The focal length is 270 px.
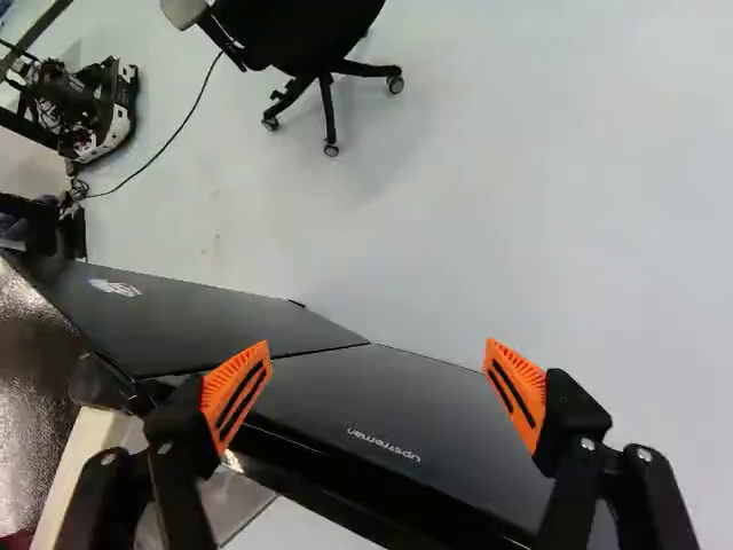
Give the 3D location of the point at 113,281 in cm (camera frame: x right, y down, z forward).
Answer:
(-45.9, -0.7, 46.7)

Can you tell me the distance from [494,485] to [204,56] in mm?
2326

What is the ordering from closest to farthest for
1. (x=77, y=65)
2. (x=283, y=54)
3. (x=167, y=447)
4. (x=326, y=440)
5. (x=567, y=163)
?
1. (x=167, y=447)
2. (x=326, y=440)
3. (x=283, y=54)
4. (x=567, y=163)
5. (x=77, y=65)

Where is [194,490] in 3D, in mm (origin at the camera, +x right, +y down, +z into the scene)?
(-61, 69, 90)

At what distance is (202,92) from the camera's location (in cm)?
153.6

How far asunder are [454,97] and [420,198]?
0.44m

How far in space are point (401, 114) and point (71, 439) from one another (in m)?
1.32

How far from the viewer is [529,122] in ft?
3.29

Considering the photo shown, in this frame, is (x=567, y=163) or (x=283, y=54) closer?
(x=283, y=54)

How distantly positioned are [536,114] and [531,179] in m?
0.26

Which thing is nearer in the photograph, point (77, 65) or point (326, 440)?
point (326, 440)

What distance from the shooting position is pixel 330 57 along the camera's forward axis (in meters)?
0.78

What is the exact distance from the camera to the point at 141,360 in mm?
286

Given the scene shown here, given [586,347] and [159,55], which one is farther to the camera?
[159,55]

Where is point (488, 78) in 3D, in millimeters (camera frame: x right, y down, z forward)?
(439, -820, 1074)

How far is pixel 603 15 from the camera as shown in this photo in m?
0.99

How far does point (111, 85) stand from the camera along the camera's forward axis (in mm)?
1571

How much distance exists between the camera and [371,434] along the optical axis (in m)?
0.26

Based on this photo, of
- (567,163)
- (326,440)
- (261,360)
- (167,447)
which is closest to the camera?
(167,447)

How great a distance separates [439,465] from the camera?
22.7 cm

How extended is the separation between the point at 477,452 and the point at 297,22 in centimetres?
110.2

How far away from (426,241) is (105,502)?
1.01 meters

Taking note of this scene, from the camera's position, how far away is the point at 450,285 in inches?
38.63
